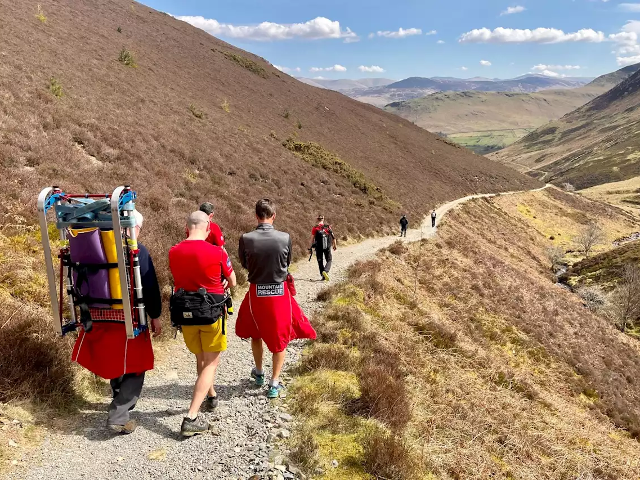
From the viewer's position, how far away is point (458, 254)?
22.0m

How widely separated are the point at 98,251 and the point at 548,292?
25453 millimetres

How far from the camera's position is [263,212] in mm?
5064

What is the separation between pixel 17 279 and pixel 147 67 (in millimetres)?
34676

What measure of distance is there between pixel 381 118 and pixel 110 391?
229ft

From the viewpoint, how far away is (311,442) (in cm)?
454

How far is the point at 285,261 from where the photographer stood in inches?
204

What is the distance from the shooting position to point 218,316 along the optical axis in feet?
14.8

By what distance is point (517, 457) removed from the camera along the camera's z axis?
234 inches

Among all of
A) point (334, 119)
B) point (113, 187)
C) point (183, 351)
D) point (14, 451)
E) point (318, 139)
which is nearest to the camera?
point (14, 451)

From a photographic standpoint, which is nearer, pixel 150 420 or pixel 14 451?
pixel 14 451

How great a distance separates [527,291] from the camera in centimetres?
2046

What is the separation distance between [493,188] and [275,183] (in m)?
50.2

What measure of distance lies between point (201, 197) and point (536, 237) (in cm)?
4917

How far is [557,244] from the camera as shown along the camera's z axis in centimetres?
5215

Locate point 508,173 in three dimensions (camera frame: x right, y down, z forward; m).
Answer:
(37.47, -13.34, 74.46)

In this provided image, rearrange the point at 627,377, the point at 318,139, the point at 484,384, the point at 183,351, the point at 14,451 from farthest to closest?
1. the point at 318,139
2. the point at 627,377
3. the point at 484,384
4. the point at 183,351
5. the point at 14,451

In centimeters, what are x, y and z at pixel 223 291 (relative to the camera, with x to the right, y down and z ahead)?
(-119, 63, 467)

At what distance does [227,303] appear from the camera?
188 inches

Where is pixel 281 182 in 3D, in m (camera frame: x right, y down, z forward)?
(-2.45, -3.64, 23.95)

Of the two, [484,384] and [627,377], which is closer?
[484,384]

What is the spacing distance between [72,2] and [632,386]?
58961 millimetres
